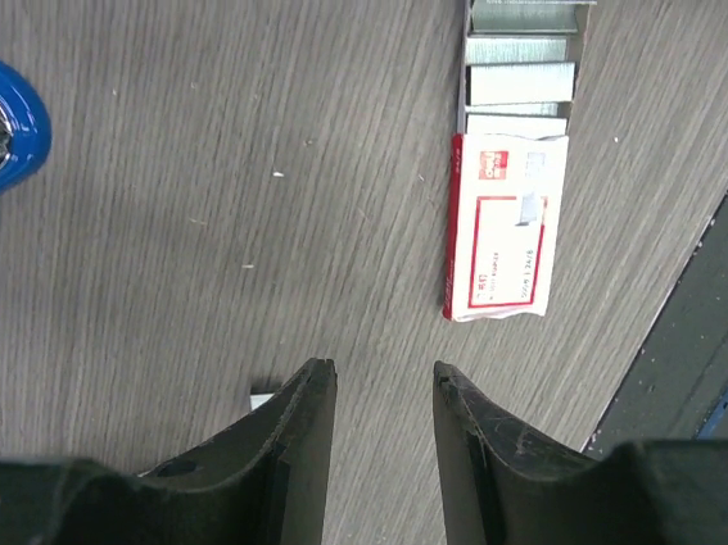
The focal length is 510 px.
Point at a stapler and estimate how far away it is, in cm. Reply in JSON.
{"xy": [4, 122], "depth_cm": 14.3}
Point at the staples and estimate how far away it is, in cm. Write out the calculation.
Location: (519, 58)
Edge pixels: (466, 50), (566, 50)
Apparent size = 566 - 466 = 100 px
True size ≈ 3.3 cm
Depth = focal length × true size / apparent size = 510 × 3.3 / 100 = 16.8 cm
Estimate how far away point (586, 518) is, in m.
0.044
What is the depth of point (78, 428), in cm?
19.4
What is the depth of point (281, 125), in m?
0.165
